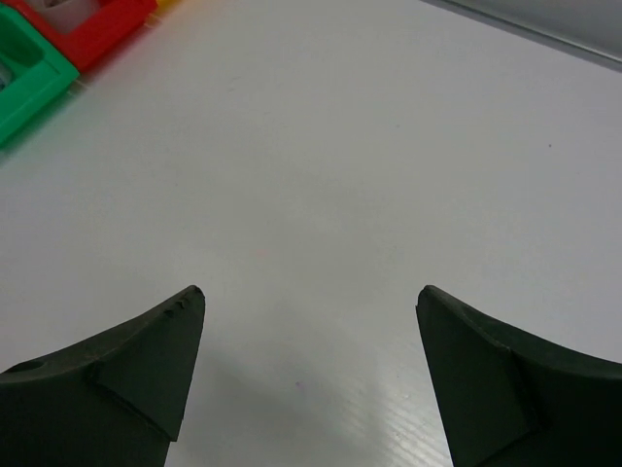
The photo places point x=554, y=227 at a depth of 32.0 cm.
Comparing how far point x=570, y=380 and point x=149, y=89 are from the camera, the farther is point x=149, y=89.
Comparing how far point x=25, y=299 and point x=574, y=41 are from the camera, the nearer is point x=25, y=299.
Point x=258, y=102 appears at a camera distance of 39.1 cm.
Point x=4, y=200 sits 35.2 cm from the camera.
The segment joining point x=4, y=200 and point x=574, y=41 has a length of 63.9 cm.
